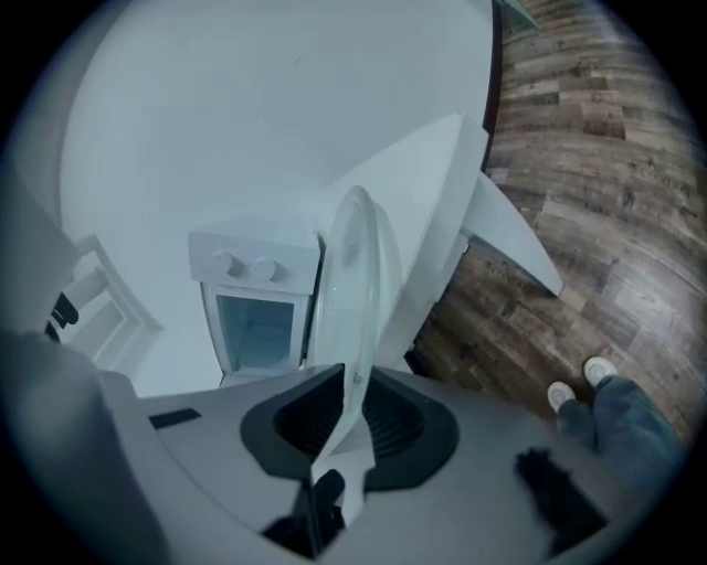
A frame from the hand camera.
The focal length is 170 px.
| farther from camera (the point at x=233, y=241 vs the point at x=254, y=356) | the point at x=254, y=356 |
| the point at x=254, y=356 to the point at x=302, y=276 dist | 38.6 centimetres |
| greater camera distance (the point at x=270, y=373, the point at x=302, y=276) | the point at x=270, y=373 |
